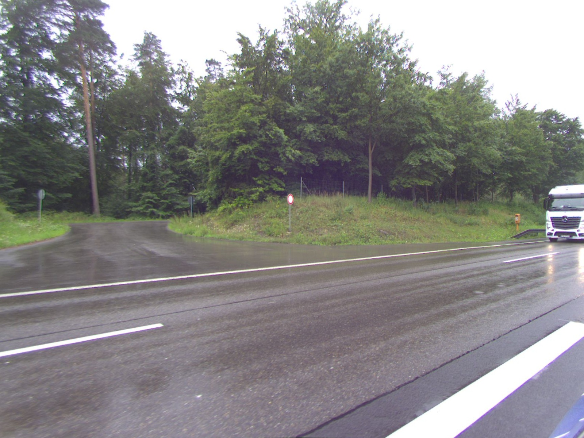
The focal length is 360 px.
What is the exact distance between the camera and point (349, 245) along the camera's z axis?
20008 millimetres

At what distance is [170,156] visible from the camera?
168 ft

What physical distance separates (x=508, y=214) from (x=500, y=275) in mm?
31857

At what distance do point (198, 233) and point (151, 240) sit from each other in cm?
423

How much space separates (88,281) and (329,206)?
17437 millimetres

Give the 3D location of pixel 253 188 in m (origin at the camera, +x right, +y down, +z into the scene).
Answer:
(-2.65, -2.03, 24.79)

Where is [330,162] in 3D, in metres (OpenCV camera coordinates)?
(3.20, -4.48, 29.99)

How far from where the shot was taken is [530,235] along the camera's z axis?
2968 centimetres

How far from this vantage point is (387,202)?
29.0 meters

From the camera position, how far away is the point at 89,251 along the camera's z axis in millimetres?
14221

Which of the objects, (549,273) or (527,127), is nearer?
(549,273)

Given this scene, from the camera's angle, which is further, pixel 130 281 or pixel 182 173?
pixel 182 173

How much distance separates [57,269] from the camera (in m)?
9.96

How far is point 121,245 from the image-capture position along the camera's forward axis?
16.1 meters

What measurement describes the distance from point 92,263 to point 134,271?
2.02 meters

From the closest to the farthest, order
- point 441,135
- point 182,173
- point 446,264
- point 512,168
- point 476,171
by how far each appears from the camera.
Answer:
point 446,264 → point 441,135 → point 476,171 → point 512,168 → point 182,173

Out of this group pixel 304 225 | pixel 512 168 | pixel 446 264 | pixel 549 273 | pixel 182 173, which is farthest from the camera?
pixel 182 173

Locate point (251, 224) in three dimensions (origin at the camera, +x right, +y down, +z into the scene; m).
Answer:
(-2.52, 0.32, 22.75)

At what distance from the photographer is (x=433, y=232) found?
79.1ft

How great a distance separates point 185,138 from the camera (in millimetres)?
53856

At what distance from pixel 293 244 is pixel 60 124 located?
4240cm

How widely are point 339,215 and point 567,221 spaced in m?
15.9

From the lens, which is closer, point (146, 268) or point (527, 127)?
point (146, 268)
